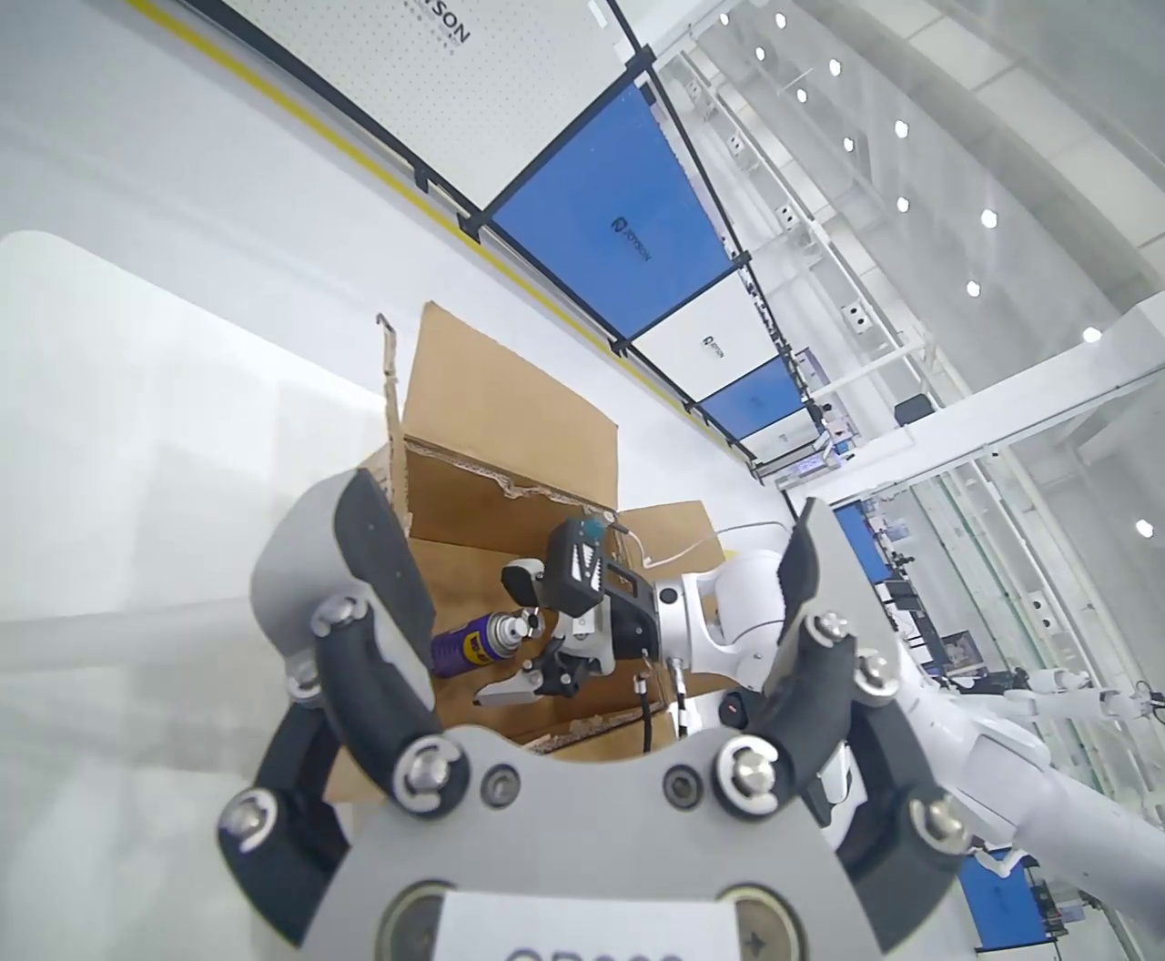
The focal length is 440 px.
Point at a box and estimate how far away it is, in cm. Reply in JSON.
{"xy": [491, 455], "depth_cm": 39.8}
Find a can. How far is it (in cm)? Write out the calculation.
Position in the image: (495, 635)
Endpoints: (477, 618), (492, 662)
Apparent span = √((492 − 477)² + (662 − 618)²) = 46 px
Real span ≈ 4.1 cm
Distance from the camera = focal length × real span / apparent span = 440 × 4.1 / 46 = 39.2 cm
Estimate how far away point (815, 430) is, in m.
4.780
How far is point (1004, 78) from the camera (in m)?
3.769
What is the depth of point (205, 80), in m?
1.360
